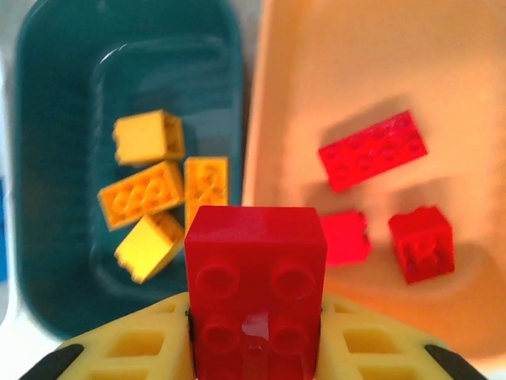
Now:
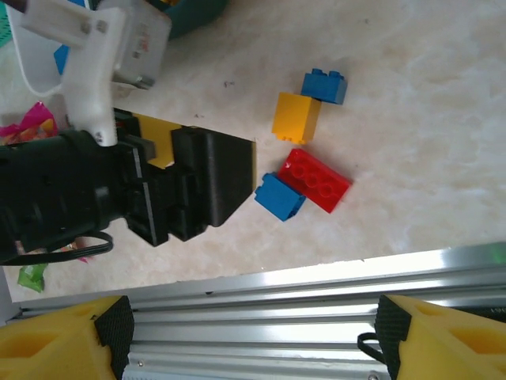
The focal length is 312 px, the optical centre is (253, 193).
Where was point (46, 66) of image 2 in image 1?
out of view
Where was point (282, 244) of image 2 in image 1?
out of view
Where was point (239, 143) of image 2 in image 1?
moved
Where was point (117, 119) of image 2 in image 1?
moved
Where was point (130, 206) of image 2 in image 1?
moved
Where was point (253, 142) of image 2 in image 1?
moved
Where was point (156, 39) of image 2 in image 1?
moved
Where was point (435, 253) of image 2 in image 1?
out of view
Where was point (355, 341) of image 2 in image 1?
out of view
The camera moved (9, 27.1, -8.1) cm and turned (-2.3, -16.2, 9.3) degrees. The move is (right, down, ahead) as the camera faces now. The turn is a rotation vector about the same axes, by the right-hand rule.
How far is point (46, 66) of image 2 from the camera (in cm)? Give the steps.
In image 1: out of view, so can't triangulate
Depth by eye ≈ 44.3 cm
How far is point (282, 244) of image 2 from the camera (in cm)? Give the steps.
In image 1: out of view, so can't triangulate
Depth by eye ≈ 33.9 cm
